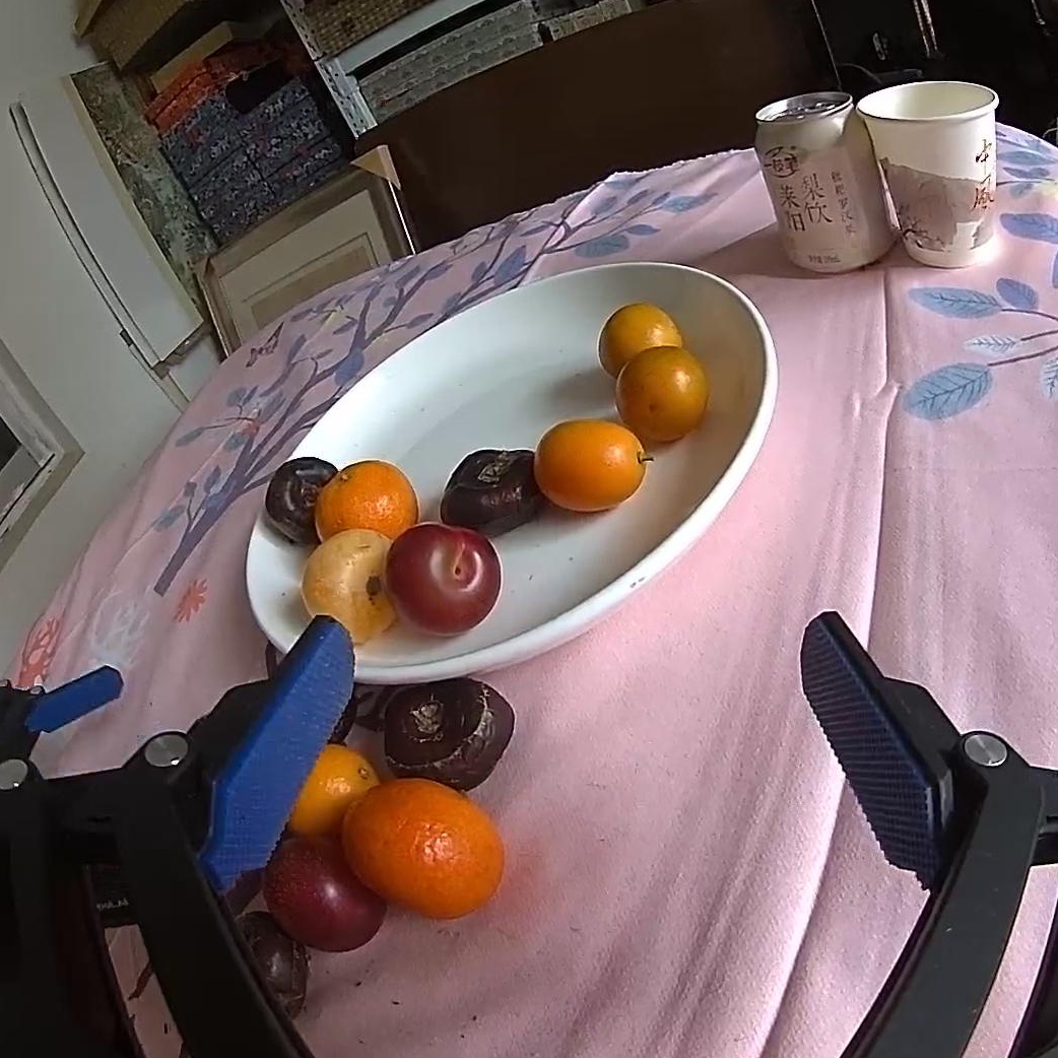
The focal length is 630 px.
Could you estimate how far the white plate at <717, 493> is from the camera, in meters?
It's about 0.181 m away.

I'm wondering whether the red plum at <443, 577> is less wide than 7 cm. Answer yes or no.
Yes

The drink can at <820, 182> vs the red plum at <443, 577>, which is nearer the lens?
Looks like the red plum.

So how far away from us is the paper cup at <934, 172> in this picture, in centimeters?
Roughly 23.3 cm.

